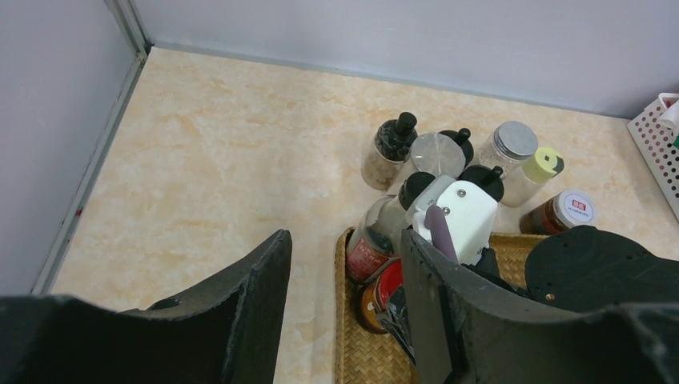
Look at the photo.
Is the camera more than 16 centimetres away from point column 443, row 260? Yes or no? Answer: No.
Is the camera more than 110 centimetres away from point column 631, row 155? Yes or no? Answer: No.
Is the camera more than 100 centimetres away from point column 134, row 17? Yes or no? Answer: No.
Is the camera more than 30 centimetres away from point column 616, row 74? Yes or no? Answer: Yes.
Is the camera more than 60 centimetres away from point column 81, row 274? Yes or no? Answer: No.
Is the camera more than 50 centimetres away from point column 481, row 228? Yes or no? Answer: No.
